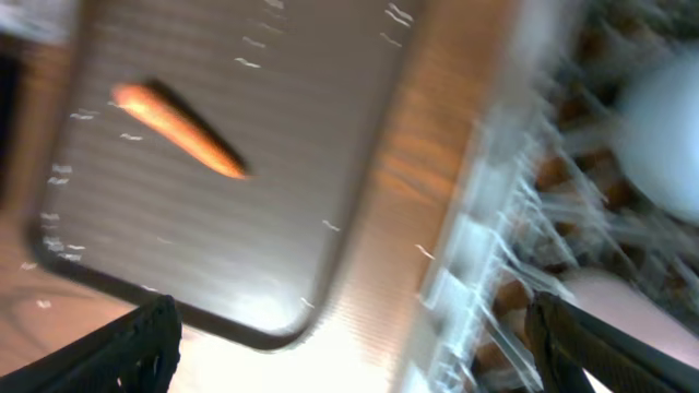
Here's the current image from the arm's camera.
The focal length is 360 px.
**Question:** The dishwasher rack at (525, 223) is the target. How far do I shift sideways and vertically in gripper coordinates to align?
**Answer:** You'd move 14.5 cm right and 6.9 cm down.

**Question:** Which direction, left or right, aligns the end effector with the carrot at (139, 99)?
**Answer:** Should be left.

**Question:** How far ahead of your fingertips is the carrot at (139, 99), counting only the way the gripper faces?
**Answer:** 25.3 cm ahead.

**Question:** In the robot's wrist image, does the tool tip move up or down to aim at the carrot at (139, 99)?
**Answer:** Move up in the image.

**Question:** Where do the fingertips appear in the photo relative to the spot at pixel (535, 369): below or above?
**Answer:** In the photo, the fingertips are above the spot at pixel (535, 369).

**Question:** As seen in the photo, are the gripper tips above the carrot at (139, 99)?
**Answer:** No.

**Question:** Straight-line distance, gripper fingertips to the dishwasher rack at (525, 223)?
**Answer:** Something like 24.2 cm.

